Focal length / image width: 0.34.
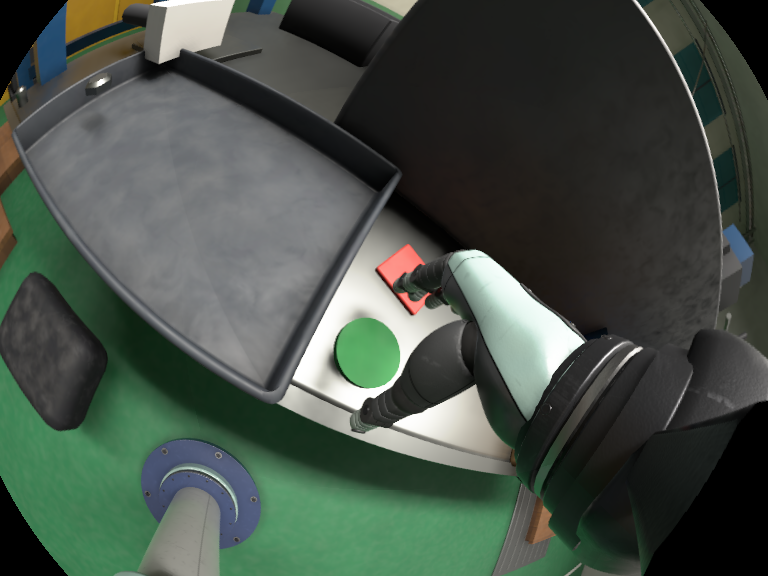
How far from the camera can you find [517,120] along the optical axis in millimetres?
225

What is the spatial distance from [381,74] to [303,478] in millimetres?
1225

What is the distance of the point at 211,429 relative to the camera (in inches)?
28.09

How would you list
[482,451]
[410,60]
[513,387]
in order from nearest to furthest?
[513,387] → [410,60] → [482,451]

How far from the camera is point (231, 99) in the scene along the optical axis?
0.859ft

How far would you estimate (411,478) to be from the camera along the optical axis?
41.03 inches

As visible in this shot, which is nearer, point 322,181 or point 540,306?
point 540,306

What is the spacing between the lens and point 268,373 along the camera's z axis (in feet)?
0.606

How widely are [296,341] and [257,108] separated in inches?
13.03

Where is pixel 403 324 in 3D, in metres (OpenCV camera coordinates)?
(0.022, 0.041, 0.287)

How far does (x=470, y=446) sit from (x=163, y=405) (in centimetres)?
103.2

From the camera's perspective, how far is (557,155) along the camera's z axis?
0.235m

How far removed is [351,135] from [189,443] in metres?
1.044

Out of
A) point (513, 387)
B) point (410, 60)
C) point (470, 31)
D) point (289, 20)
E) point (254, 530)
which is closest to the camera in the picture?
point (513, 387)

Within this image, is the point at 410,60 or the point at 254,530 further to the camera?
the point at 254,530

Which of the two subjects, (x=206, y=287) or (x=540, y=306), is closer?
(x=540, y=306)

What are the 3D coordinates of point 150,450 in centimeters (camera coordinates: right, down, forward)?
(-86.6, 60.3, 53.1)

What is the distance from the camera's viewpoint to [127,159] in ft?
0.515

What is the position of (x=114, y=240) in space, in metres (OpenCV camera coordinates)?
(-0.243, -0.043, 0.137)

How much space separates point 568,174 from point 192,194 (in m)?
0.432

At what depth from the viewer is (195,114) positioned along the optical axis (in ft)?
0.730

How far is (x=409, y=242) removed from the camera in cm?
34.5

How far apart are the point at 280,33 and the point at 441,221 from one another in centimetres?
76.5
